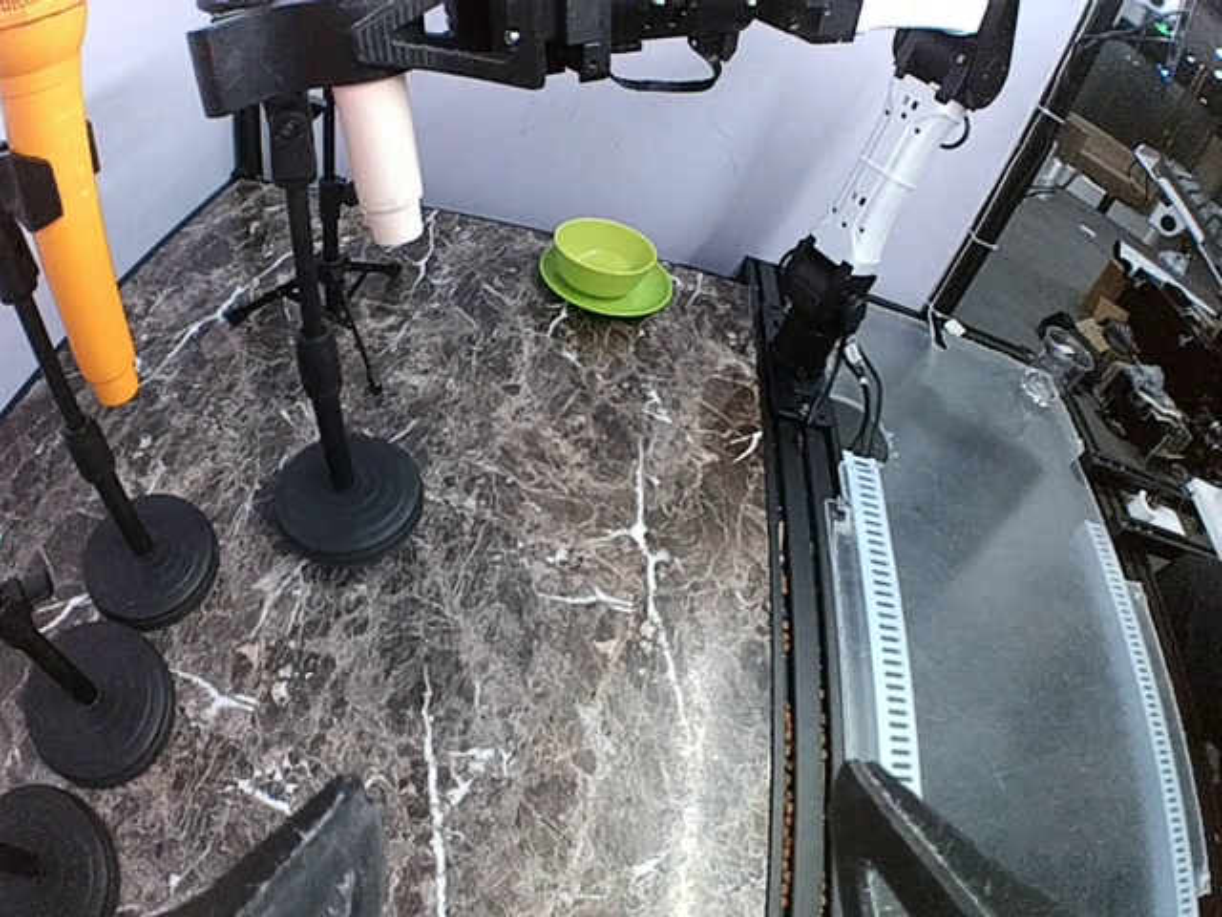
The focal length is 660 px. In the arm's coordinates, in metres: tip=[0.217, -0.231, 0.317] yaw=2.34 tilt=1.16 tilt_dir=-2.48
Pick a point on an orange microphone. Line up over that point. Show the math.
Orange microphone: at (73, 234)
Spot straight below the gripper: (493, 905)
Offset right in the image ~ -0.214 m
Offset up in the image ~ 0.182 m
Image right, in the arm's axes = (cos(yaw), sin(yaw)) = (cos(2.34), sin(2.34)) = (-0.696, 0.718)
Image up, in the arm's axes = (-sin(yaw), cos(yaw)) = (-0.718, -0.696)
Move = offset right * image right + offset up * image up = -0.214 * (-0.696, 0.718) + 0.182 * (-0.718, -0.696) = (0.018, -0.280) m
Target = tip + move = (0.217, -0.231) + (0.018, -0.280) = (0.235, -0.511) m
Distance to move = sqrt(0.018**2 + (-0.280)**2) = 0.281 m
Already lined up (within 0.02 m)? 0.281 >= 0.02, so no
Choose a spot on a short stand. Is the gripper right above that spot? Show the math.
Short stand: at (100, 688)
Spot straight below the gripper: (493, 905)
Offset right in the image ~ -0.264 m
Offset up in the image ~ 0.086 m
Image right, in the arm's axes = (cos(yaw), sin(yaw)) = (cos(2.34), sin(2.34)) = (-0.696, 0.718)
Image up, in the arm's axes = (-sin(yaw), cos(yaw)) = (-0.718, -0.696)
Move = offset right * image right + offset up * image up = -0.264 * (-0.696, 0.718) + 0.086 * (-0.718, -0.696) = (0.122, -0.249) m
Target = tip + move = (0.217, -0.231) + (0.122, -0.249) = (0.339, -0.480) m
Distance to move = sqrt(0.122**2 + (-0.249)**2) = 0.277 m
Lined up (within 0.02 m)? 0.277 >= 0.02, so no
